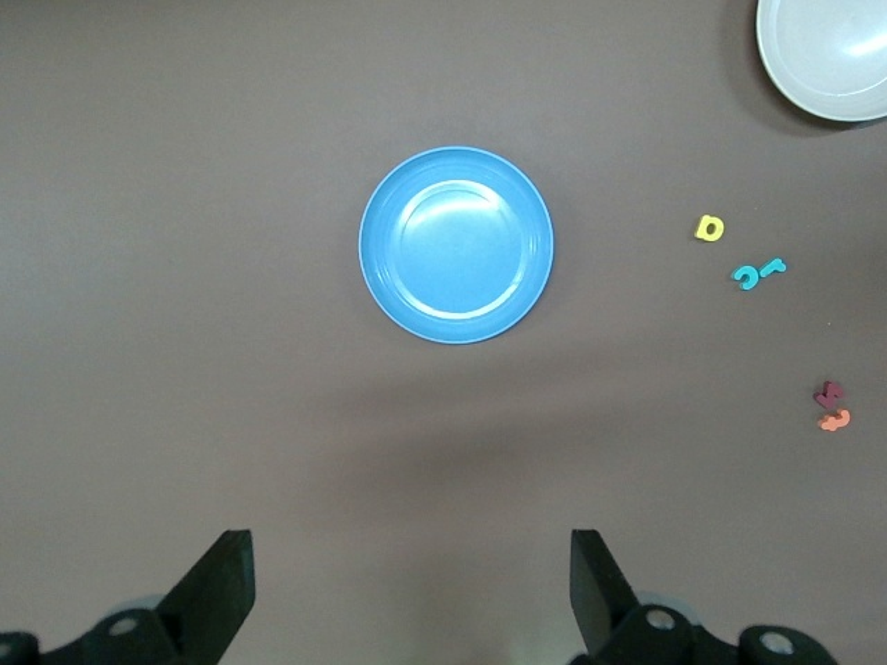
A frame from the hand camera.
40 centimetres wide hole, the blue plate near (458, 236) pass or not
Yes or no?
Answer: Yes
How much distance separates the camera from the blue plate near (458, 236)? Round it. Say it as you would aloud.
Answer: Fifty-six centimetres
